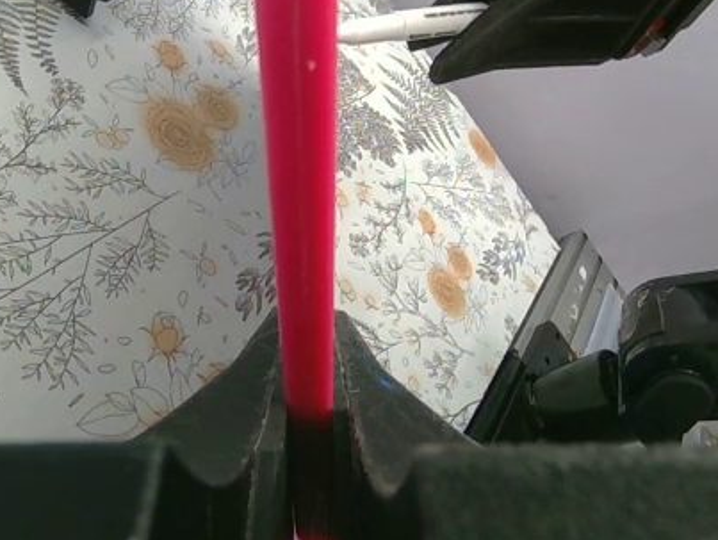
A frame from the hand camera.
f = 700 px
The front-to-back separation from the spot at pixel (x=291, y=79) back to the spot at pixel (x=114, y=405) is 8.2 inches.
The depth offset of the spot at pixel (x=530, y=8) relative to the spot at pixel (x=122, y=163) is -3.1 inches.
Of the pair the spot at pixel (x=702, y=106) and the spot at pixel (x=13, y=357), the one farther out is the spot at pixel (x=702, y=106).
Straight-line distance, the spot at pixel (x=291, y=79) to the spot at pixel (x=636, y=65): 26.1 inches.
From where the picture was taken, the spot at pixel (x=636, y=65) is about 25.4 inches away.
